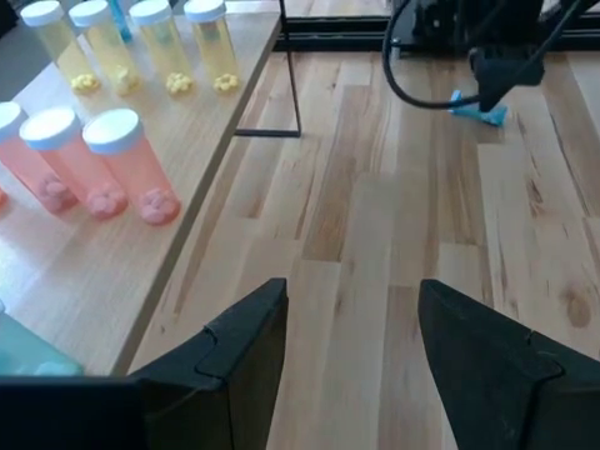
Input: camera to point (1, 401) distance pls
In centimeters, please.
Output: around 3.5 cm
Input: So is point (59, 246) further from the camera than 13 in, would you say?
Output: nope
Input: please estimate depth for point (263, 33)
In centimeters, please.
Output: around 36.3 cm
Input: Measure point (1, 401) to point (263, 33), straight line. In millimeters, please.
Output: around 377 mm
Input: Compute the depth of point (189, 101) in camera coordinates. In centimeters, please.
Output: around 30.9 cm
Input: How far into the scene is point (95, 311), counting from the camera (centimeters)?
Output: around 20.3 cm
